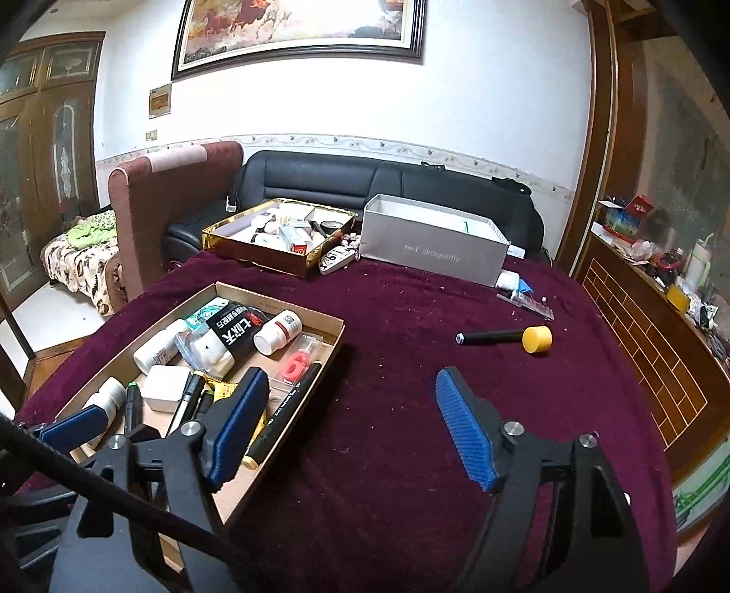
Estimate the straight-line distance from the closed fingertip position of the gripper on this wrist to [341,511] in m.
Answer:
0.14

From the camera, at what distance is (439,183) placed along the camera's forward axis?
4.585 ft

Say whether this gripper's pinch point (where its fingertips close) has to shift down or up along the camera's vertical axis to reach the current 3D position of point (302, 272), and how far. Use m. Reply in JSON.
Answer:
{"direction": "up", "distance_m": 0.083}

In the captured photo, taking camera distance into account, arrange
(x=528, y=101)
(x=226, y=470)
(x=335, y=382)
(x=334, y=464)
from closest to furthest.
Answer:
(x=226, y=470)
(x=334, y=464)
(x=335, y=382)
(x=528, y=101)

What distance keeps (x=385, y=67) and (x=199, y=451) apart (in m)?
1.89

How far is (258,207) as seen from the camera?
63.7cm

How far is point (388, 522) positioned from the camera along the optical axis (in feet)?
0.57

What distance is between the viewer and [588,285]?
1.02 meters

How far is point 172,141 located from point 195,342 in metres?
2.34

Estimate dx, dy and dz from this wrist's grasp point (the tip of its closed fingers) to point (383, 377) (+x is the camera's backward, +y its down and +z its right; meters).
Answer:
(-0.183, 0.051, 0.036)

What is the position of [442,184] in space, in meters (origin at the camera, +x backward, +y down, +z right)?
(-1.394, -0.634, 0.501)

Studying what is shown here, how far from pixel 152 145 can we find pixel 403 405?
2702 mm

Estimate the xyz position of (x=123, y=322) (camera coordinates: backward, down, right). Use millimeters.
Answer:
(-310, 32, -330)

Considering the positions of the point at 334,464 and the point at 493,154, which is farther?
the point at 493,154

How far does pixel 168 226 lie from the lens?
1198 mm

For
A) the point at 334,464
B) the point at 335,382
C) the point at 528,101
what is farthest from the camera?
the point at 528,101

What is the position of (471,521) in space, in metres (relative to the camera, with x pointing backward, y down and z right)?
(-0.170, 0.191, 0.105)

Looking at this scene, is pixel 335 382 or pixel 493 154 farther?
pixel 493 154

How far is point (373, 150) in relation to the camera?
1.54 m

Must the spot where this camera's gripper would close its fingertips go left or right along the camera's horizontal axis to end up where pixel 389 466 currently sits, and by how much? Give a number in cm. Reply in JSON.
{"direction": "right", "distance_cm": 3.4}

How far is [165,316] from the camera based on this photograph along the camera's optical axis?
0.29 m

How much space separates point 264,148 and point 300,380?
183.9cm

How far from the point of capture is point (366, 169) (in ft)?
4.68

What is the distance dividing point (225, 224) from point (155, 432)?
517 millimetres

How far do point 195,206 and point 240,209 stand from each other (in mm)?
276

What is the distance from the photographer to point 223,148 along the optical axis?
1.45m
